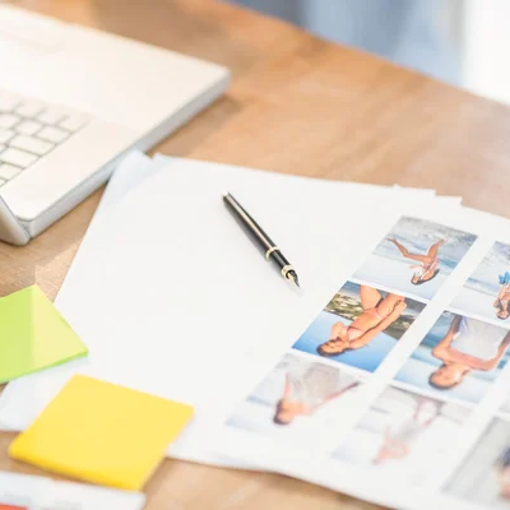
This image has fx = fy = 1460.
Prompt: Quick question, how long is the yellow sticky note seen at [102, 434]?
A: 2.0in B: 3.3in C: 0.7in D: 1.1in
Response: B

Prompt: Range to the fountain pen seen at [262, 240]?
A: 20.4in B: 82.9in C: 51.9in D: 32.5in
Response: D

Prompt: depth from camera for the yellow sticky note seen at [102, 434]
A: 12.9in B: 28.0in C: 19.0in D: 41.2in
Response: B

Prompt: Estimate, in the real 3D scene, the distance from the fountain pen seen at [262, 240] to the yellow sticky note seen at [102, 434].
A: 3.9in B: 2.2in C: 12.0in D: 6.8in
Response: D

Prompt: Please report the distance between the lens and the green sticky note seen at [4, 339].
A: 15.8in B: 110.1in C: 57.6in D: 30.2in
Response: D

